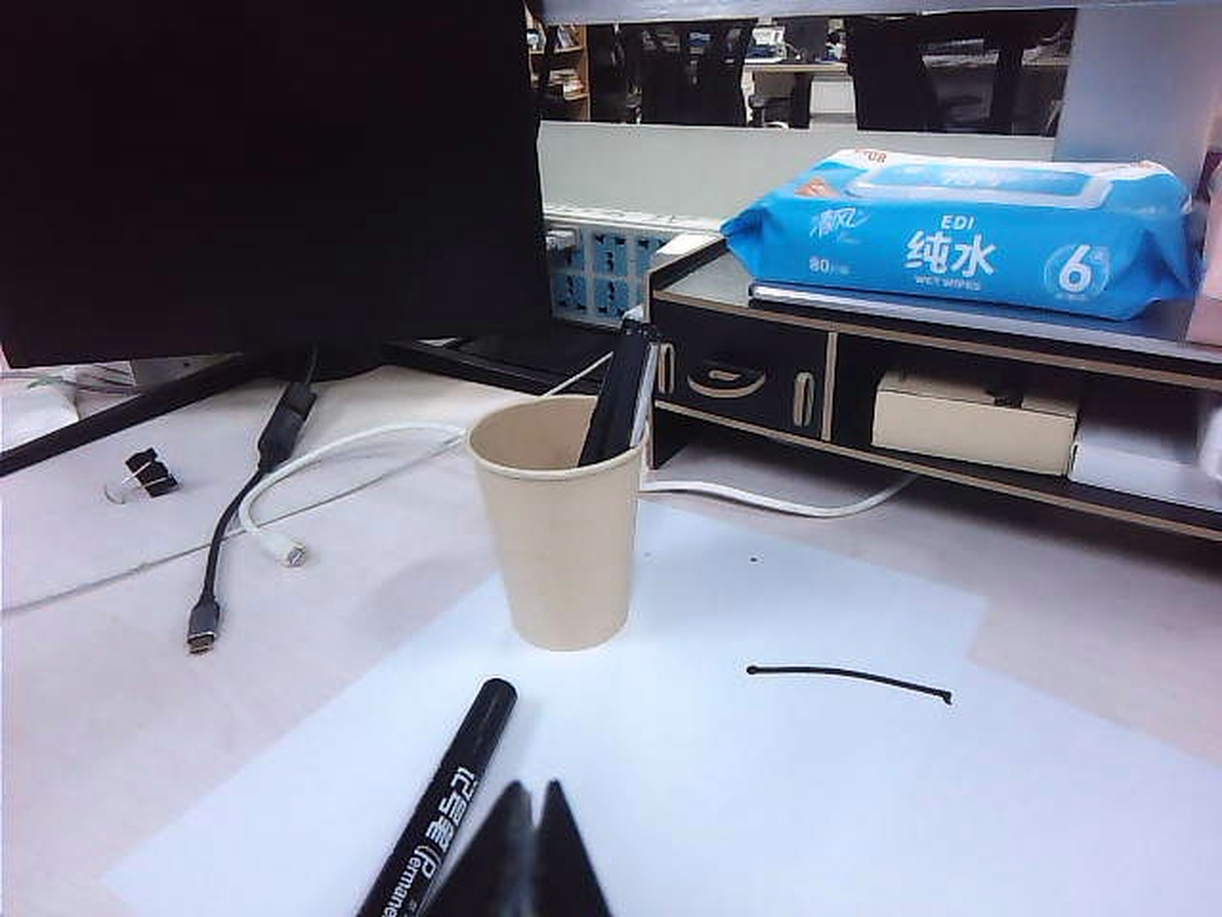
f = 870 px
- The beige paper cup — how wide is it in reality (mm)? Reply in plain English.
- The real width of the beige paper cup is roughly 60 mm.
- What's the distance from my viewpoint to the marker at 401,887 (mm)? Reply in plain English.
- As far as I can tell, the marker at 401,887 is 259 mm from the camera.
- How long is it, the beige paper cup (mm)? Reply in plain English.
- End to end, the beige paper cup spans about 108 mm.
